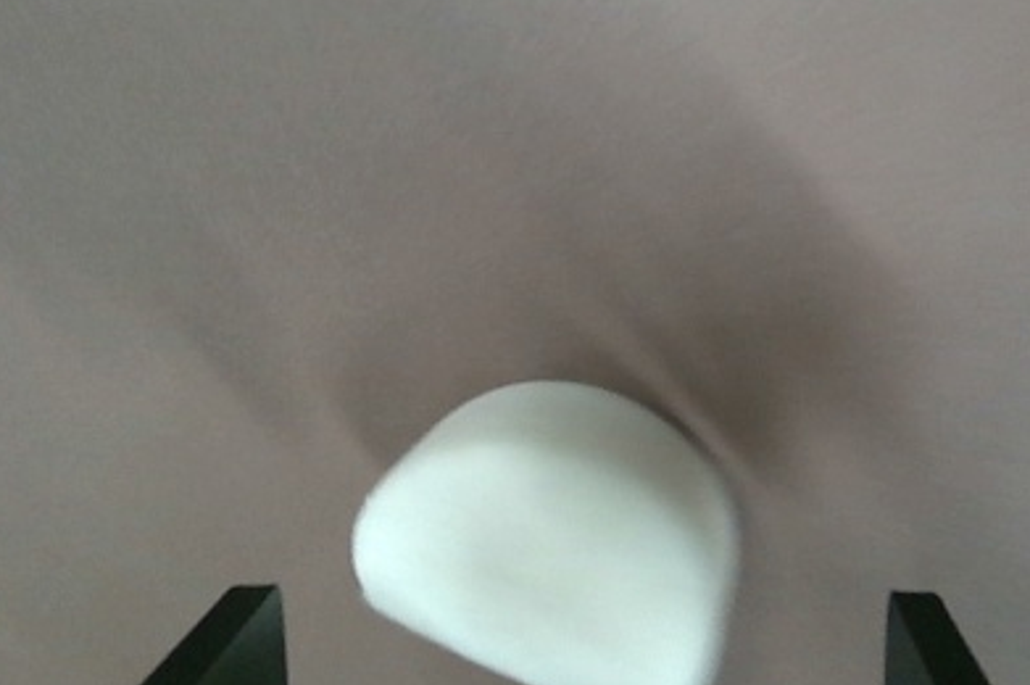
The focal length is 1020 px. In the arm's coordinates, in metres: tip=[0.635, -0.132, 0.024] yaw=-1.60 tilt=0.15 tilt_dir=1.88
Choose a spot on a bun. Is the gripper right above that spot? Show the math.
Bun: at (554, 549)
Spot straight below the gripper: (584, 650)
Gap right in the picture ≈ -0.003 m
Gap up in the picture ≈ 0.020 m
Picture right, in the arm's axes = (cos(yaw), sin(yaw)) = (cos(-1.60), sin(-1.60)) = (-0.029, -1.000)
Picture up, in the arm's axes = (-sin(yaw), cos(yaw)) = (1.000, -0.029)
Move = gap right · picture right + gap up · picture up = -0.003 · (-0.029, -1.000) + 0.020 · (1.000, -0.029) = (0.020, 0.002) m
Goal = tip + move = (0.635, -0.132) + (0.020, 0.002) = (0.655, -0.130) m
Length of the move = √(0.020² + 0.002²) = 0.02010 m
Lined up (within 0.02 m)? 0.02010 ≥ 0.02, so no
